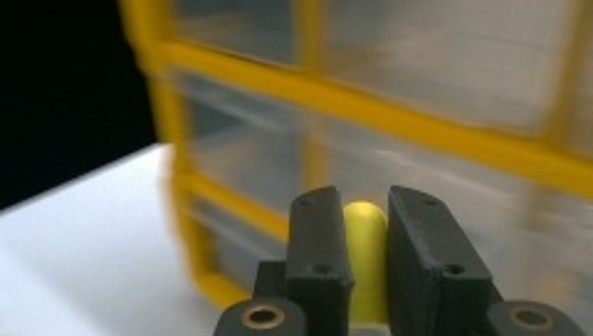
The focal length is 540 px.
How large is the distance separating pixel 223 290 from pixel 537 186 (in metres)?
0.277

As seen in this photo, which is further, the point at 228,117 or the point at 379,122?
the point at 228,117

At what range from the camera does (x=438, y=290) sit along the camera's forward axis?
0.240 ft

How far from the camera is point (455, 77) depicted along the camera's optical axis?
219 mm

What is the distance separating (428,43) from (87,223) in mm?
436

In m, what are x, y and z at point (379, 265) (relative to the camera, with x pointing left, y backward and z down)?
(-0.015, -0.095, 0.018)

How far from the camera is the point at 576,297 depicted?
0.671 ft

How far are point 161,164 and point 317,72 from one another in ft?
1.388

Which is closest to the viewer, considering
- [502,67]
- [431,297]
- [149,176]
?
[431,297]

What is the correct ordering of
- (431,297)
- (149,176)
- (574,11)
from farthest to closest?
(149,176) → (574,11) → (431,297)

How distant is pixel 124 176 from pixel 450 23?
19.54 inches

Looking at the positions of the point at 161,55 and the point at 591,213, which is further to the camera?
the point at 161,55

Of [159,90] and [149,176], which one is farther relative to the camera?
[149,176]

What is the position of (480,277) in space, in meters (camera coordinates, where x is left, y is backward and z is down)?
(-0.026, -0.073, 0.015)

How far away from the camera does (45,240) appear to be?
1.725 feet

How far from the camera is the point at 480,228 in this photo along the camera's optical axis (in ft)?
0.746

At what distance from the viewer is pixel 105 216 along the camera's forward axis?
0.562m

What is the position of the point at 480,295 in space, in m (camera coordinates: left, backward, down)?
(-0.026, -0.074, 0.018)

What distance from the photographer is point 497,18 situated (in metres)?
0.199

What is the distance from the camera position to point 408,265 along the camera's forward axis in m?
0.084

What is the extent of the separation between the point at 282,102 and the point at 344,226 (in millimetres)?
196

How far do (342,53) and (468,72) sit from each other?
64 mm

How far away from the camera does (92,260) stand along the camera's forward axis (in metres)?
0.498
